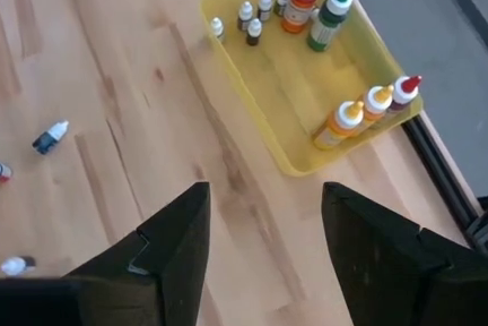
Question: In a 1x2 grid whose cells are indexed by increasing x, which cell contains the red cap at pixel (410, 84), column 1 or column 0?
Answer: column 1

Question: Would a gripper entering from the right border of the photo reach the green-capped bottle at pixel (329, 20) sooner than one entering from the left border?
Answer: yes

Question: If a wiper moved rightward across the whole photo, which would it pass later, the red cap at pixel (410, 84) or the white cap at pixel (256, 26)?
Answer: the red cap

